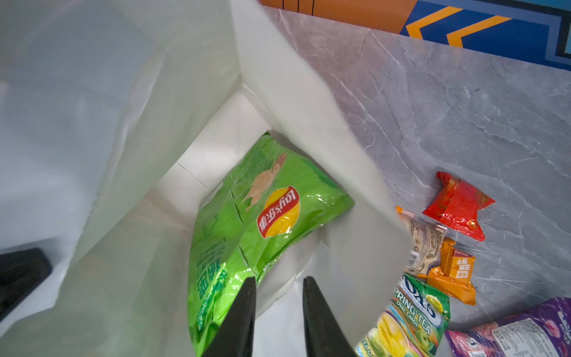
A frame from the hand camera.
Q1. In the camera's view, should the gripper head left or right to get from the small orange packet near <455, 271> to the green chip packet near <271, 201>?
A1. Left.

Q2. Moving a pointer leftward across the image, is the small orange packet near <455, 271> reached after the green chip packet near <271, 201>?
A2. No.

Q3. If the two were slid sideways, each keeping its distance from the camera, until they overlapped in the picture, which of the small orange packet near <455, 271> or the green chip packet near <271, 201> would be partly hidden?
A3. The small orange packet.

